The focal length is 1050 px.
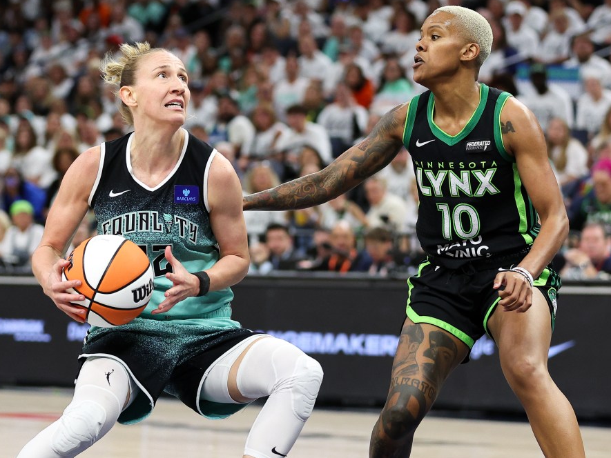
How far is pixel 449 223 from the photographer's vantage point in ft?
15.0

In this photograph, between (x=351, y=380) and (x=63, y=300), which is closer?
(x=63, y=300)

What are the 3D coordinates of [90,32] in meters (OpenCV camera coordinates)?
(-3.82, -3.49, 18.61)

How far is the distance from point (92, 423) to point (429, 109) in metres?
2.01

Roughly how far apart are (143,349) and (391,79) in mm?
9606

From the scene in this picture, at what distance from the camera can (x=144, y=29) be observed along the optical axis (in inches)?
720

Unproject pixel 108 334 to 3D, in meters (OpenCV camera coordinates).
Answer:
(-0.81, 0.43, 4.30)

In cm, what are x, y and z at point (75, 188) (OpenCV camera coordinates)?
(-94, -17, 430)

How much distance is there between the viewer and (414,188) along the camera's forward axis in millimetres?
10861

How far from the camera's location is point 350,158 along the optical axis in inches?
195

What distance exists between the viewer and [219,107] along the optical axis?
46.1 ft

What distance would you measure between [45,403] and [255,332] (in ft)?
18.5

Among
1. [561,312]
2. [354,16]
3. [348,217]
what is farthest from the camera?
[354,16]

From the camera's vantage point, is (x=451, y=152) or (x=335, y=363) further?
(x=335, y=363)

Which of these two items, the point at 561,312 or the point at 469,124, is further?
the point at 561,312

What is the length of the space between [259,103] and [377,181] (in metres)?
3.44

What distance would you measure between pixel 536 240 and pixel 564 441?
0.81 meters

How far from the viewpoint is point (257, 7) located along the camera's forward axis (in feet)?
55.7

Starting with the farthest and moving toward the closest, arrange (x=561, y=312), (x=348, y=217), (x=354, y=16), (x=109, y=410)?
(x=354, y=16)
(x=348, y=217)
(x=561, y=312)
(x=109, y=410)

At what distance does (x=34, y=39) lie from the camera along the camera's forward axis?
19357mm

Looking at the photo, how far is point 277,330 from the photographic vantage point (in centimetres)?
956

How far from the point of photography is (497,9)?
1392 cm

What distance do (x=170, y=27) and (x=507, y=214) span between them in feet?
45.3
